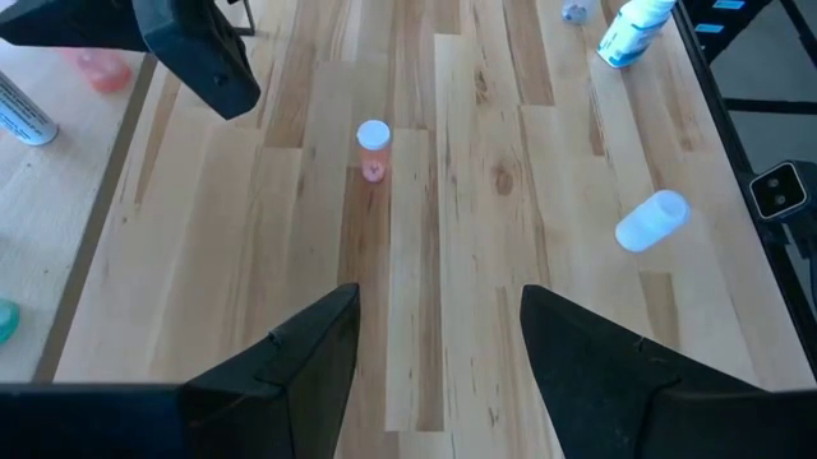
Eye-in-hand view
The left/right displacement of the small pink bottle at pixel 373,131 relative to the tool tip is 4.2 cm to the left.
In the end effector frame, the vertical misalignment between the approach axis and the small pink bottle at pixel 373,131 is 1.7 cm up.
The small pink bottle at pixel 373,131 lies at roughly 34.2 cm from the camera.
